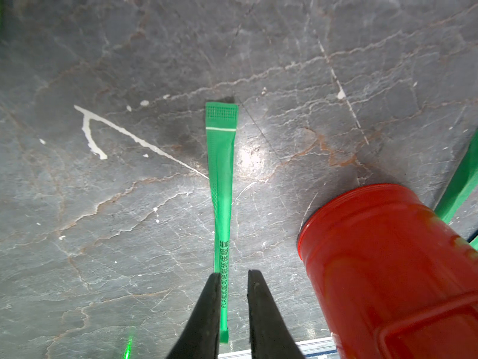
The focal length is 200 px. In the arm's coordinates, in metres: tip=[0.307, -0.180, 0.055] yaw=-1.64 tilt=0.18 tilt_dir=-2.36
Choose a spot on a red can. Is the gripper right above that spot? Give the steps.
Red can: at (413, 297)
Going straight down, the gripper lands at: (227, 223)
Error right in the image ≈ 0.072 m
Error up in the image ≈ 0.009 m, ignoring height (the point only appears below the landing spot because of the viewpoint)
Image right, in the arm's axes = (cos(yaw), sin(yaw)) = (cos(-1.64), sin(-1.64)) = (-0.069, -0.998)
Image up, in the arm's axes = (-sin(yaw), cos(yaw)) = (0.998, -0.069)
Move = error right · image right + error up · image up = 0.072 · (-0.069, -0.998) + 0.009 · (0.998, -0.069) = (0.004, -0.072) m
Target = tip + move = (0.307, -0.180) + (0.004, -0.072) = (0.311, -0.252) m
Distance to move = √(0.004² + (-0.072)²) = 0.072 m
Lined up (within 0.02 m)? 0.072 ≥ 0.02, so no
